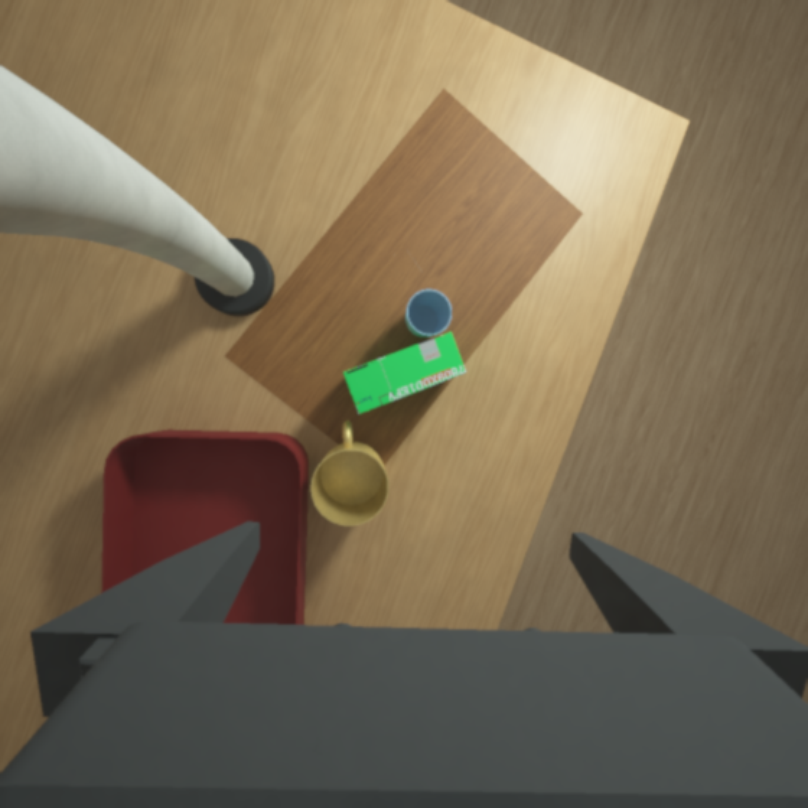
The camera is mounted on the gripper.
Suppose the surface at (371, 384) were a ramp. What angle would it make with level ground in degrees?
0
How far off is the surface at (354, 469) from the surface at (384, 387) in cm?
13
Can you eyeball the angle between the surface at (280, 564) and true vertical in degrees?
90
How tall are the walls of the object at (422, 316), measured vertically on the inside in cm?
5
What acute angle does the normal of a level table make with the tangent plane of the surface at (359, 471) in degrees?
90
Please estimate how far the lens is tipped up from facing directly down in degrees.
6
